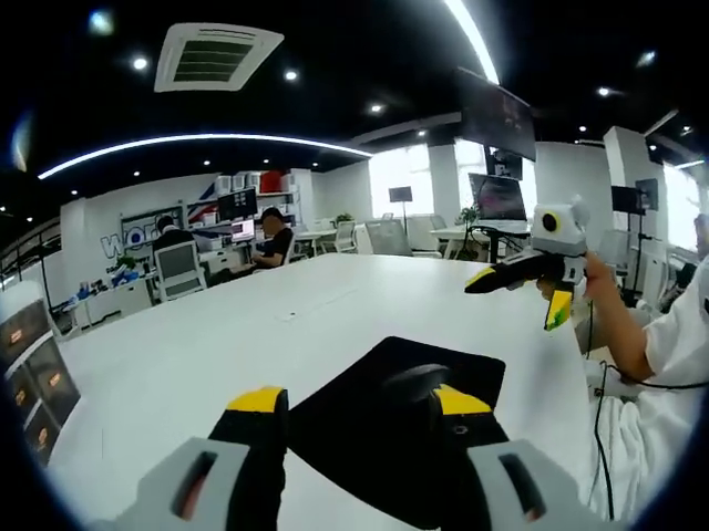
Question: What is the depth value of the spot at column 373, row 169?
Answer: About 5.41 m.

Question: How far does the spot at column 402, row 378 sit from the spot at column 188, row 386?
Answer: About 0.32 m.

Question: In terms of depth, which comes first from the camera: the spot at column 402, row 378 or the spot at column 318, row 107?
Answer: The spot at column 402, row 378.

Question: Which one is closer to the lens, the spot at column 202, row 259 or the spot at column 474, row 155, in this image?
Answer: The spot at column 202, row 259.

